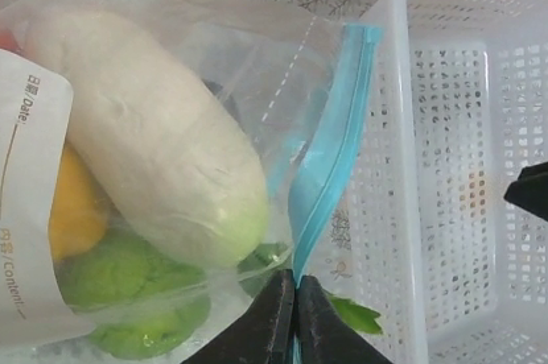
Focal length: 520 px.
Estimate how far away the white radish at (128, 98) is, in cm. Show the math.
True size ≈ 12.8 cm
Endpoints: (62, 7), (244, 257)
Size in the image = √((244 − 62)² + (257 − 7)²) = 309 px
Distance = focal length × true size / size in the image = 520 × 12.8 / 309 = 21.5 cm
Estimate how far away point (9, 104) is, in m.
0.187
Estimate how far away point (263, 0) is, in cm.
35.7
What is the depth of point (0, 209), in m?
0.188
